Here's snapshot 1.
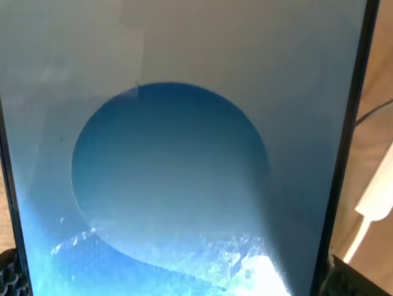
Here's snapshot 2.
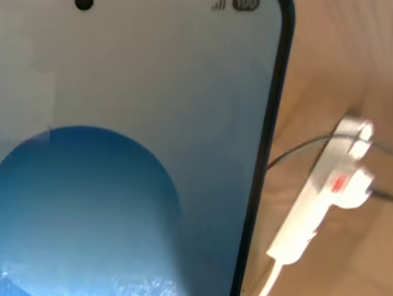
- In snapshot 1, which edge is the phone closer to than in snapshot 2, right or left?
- right
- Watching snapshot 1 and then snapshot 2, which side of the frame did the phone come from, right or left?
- right
